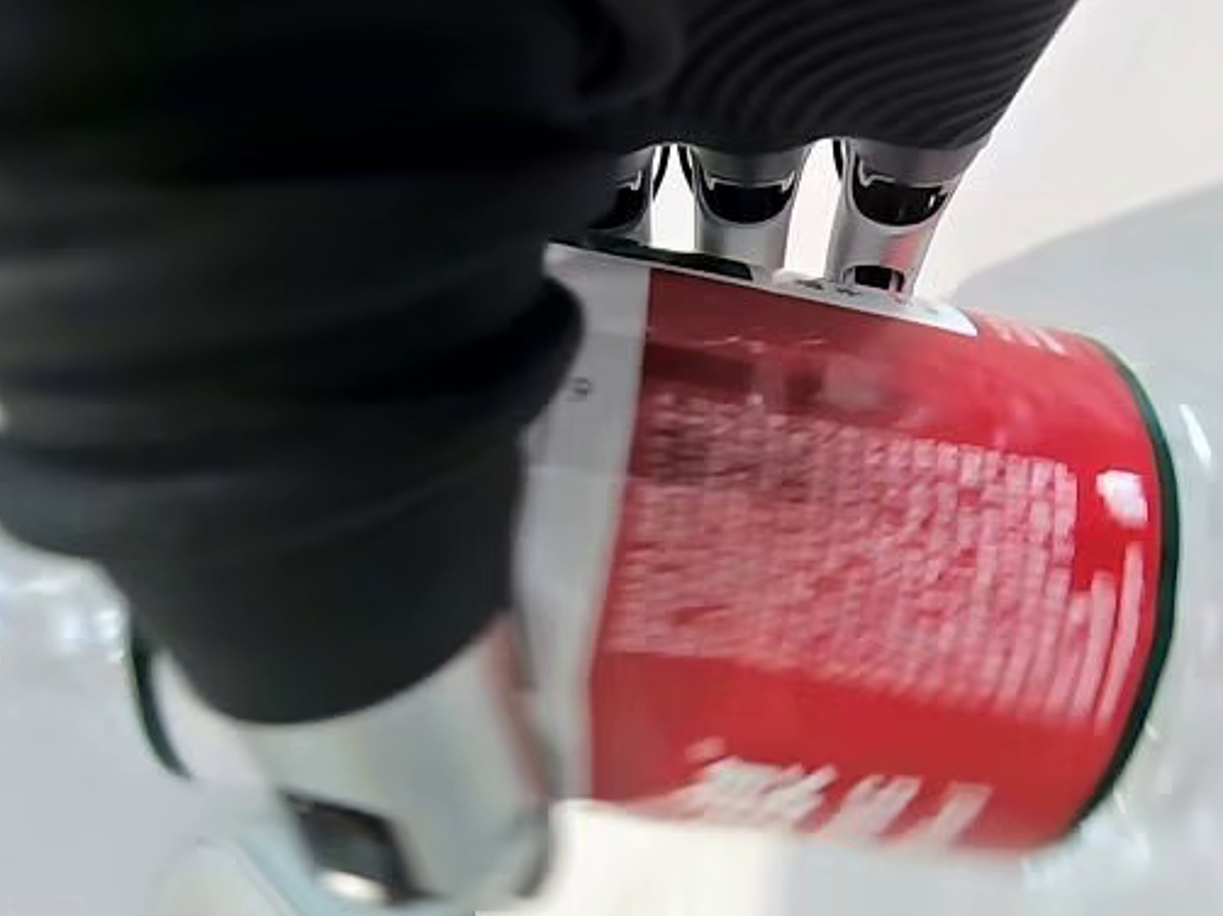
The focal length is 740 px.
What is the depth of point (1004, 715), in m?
0.084
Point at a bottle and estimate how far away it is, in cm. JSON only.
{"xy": [895, 573], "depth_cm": 8.2}
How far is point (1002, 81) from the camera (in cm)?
7.8
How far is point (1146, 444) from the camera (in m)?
0.091
